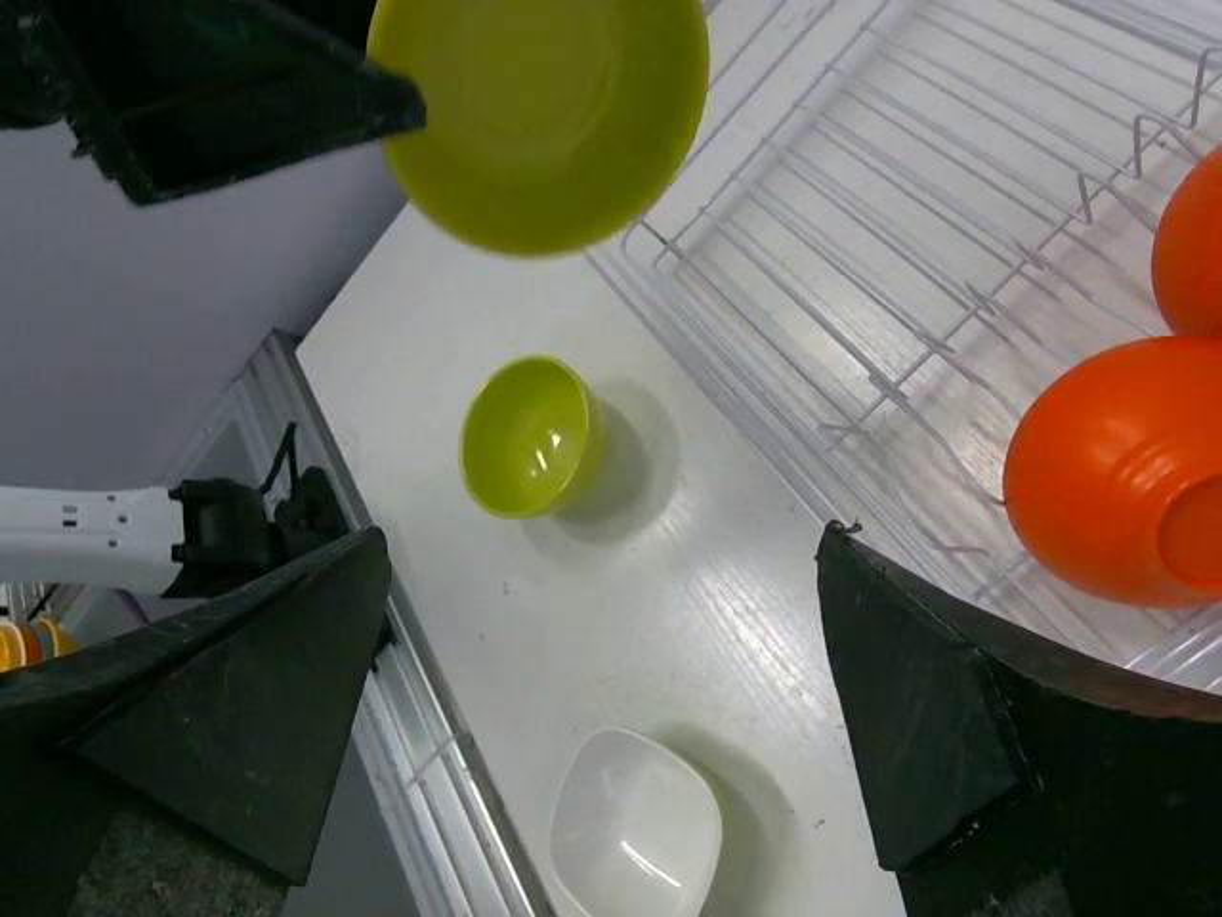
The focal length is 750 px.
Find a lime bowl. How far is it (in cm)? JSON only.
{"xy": [531, 430], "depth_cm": 54.7}
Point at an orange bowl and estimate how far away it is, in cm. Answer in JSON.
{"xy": [1114, 463], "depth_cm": 26.9}
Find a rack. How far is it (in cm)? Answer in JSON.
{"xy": [902, 230], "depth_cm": 45.0}
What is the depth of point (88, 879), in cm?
7.1
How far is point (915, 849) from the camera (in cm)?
9.8
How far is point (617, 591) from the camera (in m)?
0.501
